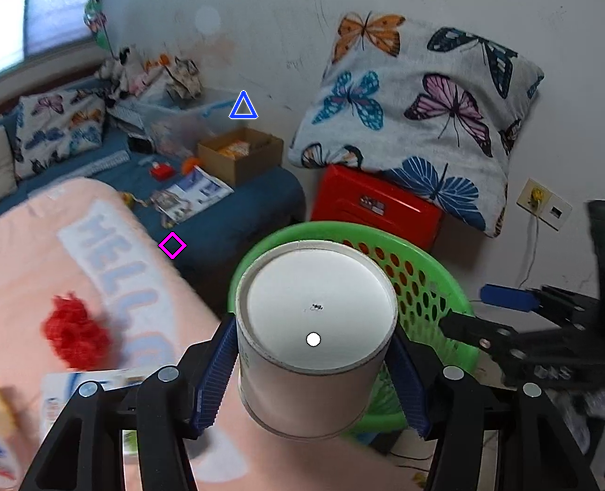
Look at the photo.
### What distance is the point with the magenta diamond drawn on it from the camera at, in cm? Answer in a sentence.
The point with the magenta diamond drawn on it is at a depth of 73.4 centimetres.

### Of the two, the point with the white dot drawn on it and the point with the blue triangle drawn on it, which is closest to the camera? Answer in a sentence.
Of the point with the white dot drawn on it and the point with the blue triangle drawn on it, the one in front from the camera's view is the point with the white dot drawn on it.

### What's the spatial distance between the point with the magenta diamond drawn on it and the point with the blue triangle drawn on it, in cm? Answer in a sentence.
In the real scene, the point with the magenta diamond drawn on it and the point with the blue triangle drawn on it are separated by 67.3 centimetres, point to point.

